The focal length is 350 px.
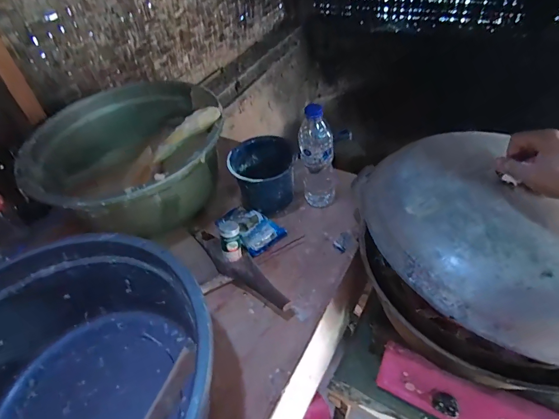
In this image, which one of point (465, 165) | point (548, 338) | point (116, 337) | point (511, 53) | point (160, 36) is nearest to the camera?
point (548, 338)

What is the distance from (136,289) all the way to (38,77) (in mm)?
643

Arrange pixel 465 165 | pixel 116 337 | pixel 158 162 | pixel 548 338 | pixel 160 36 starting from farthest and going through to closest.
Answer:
pixel 160 36 > pixel 158 162 > pixel 116 337 > pixel 465 165 > pixel 548 338

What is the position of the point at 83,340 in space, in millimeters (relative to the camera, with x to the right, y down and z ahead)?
(-343, 231, 608)

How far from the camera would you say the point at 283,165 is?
2.639 ft

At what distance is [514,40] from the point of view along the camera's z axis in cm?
150.5

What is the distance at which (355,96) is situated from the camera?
1895mm

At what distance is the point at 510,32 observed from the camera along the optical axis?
4.894 ft

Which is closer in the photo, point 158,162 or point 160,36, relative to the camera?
point 158,162

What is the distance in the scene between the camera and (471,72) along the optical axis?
5.365 ft

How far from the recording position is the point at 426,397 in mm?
698

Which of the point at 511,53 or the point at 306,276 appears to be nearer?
the point at 306,276

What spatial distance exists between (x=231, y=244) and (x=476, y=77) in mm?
1593

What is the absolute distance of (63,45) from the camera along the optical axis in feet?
2.92

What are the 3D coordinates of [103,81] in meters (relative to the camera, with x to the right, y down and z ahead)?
(-0.520, -0.380, 1.023)

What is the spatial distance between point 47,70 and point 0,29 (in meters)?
0.12

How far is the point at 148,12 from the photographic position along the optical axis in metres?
1.07

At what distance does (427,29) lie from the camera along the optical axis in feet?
5.20

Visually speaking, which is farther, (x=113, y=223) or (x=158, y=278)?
(x=113, y=223)

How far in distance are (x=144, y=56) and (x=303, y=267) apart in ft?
2.87

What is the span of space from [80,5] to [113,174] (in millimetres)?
437

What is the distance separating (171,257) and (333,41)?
1653 mm

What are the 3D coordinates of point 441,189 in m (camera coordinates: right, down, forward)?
(0.236, -0.029, 0.505)
